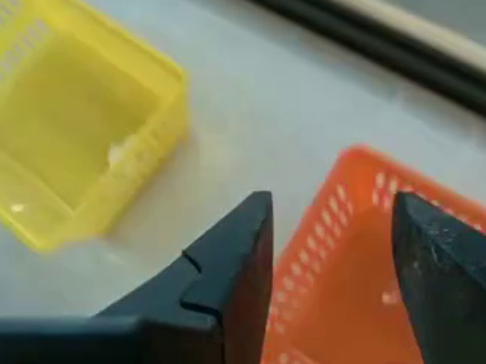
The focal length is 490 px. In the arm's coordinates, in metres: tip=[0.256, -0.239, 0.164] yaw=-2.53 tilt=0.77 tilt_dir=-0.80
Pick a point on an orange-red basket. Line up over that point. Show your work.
Orange-red basket: pixel (339, 334)
Where the gripper would land: (363, 291)
Error right in the image ≈ -0.014 m
Error up in the image ≈ -0.021 m
Image right, in the arm's axes = (cos(yaw), sin(yaw)) = (cos(-2.53), sin(-2.53)) = (-0.819, -0.574)
Image up, in the arm's axes = (-sin(yaw), cos(yaw)) = (0.574, -0.819)
Move = error right * image right + error up * image up = -0.014 * (-0.819, -0.574) + (-0.021) * (0.574, -0.819) = (-0.001, 0.025) m
Target = tip + move = (0.256, -0.239) + (-0.001, 0.025) = (0.255, -0.214) m
Length of the move = sqrt((-0.001)^2 + 0.025^2) = 0.025 m
Already lined up (within 0.02 m)? 0.025 >= 0.02, so no
